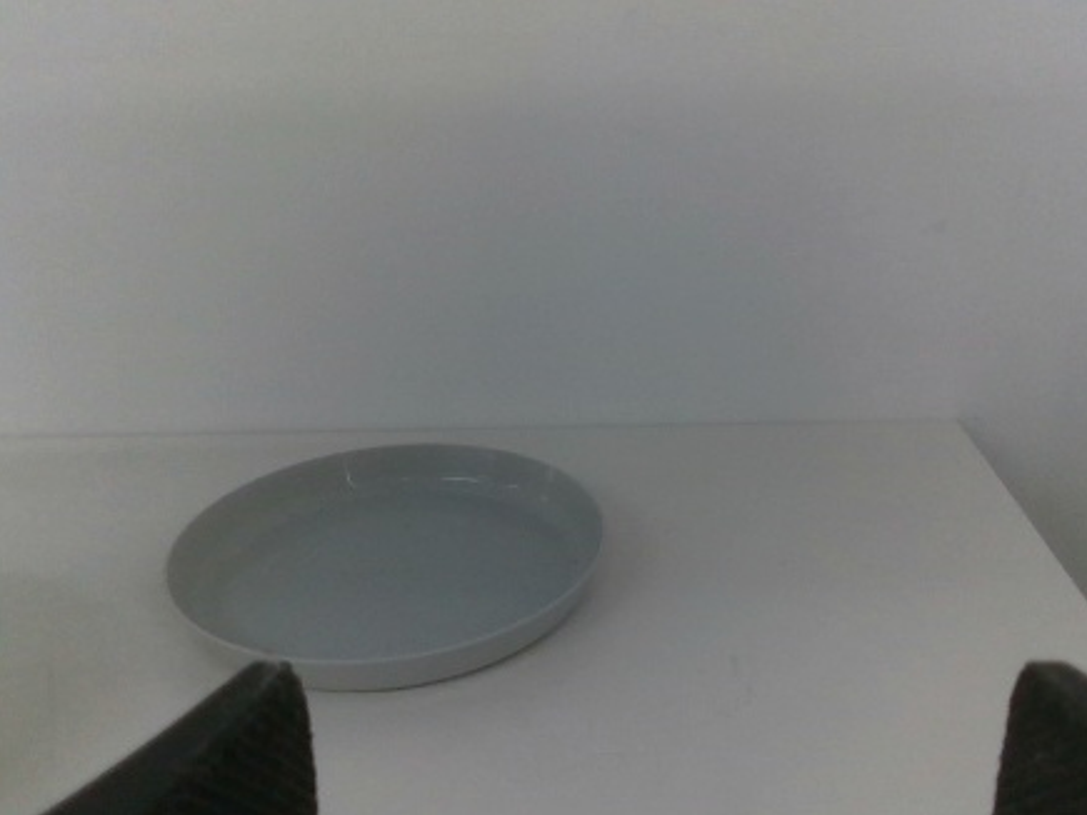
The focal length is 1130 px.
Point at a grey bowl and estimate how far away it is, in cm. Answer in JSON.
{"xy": [393, 561], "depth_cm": 51.2}
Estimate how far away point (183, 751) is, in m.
0.09
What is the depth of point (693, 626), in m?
0.47
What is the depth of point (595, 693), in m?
0.42
